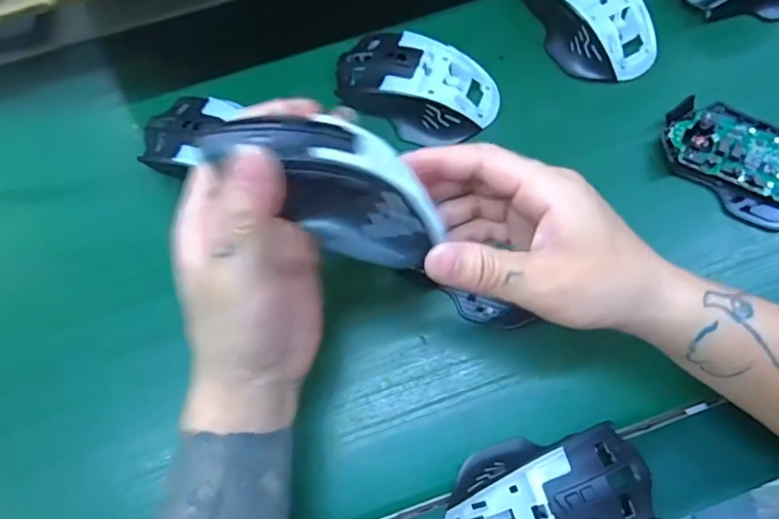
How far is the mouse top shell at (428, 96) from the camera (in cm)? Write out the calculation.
Edges: (351, 47), (484, 128)
Actual span ≈ 10.9 cm
Span in the image = √((484 - 351)² + (128 - 47)²) = 156 px
Focal length ≈ 540 px
Depth = focal length × actual span / span in the image = 540 × 10.9 / 156 = 37.7 cm
